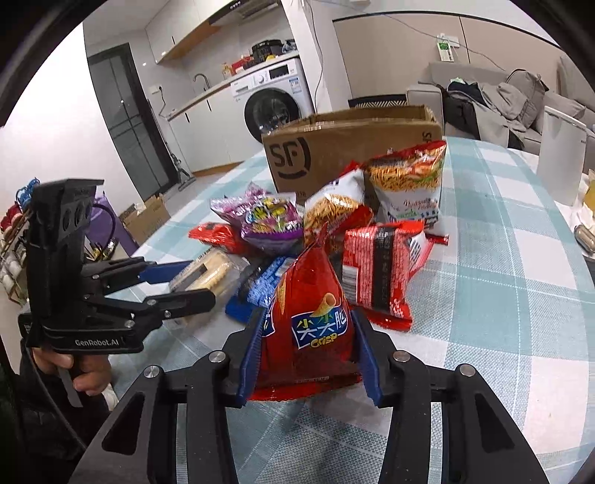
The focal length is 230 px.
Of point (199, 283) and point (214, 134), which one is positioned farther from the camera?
point (214, 134)

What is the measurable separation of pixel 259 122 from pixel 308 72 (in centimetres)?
58.7

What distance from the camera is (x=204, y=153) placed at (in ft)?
7.220

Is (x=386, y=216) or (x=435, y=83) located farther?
(x=435, y=83)

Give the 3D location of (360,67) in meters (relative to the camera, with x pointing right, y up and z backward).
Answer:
(0.483, 1.769, -1.529)

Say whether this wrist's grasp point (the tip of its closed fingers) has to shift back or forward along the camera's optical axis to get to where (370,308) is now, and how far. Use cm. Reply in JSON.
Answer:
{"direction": "forward", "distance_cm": 2.3}

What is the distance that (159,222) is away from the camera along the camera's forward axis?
133.9 centimetres

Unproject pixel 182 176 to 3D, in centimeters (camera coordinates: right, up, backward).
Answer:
(-159.0, 102.5, -242.3)

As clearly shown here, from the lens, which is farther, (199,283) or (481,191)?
(481,191)

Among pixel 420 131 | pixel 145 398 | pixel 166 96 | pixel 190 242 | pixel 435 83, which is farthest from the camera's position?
pixel 166 96

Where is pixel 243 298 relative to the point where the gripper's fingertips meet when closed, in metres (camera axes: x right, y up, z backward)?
(-0.056, 0.003, -0.055)

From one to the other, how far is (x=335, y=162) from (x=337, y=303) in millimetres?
182

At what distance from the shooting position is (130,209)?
4.466 feet

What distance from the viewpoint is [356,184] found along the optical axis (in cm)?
19.5

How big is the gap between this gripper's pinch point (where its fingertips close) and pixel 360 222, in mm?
81

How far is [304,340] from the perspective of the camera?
0.094m

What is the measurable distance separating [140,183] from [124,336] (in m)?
2.771

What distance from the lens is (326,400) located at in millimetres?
126

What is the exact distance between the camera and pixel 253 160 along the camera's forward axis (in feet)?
2.004

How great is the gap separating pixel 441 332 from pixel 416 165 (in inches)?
5.15

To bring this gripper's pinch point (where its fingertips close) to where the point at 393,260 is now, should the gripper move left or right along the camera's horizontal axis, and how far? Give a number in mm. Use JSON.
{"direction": "right", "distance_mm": 52}

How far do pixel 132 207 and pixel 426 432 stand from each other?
199.3 centimetres

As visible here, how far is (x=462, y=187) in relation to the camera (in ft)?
0.857

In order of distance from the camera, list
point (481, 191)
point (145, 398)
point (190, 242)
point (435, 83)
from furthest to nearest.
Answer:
point (435, 83) > point (190, 242) > point (481, 191) > point (145, 398)

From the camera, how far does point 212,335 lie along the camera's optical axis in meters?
0.186

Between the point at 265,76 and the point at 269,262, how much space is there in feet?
5.949

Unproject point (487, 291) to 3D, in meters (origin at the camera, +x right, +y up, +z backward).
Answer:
(0.150, -0.028, -0.147)
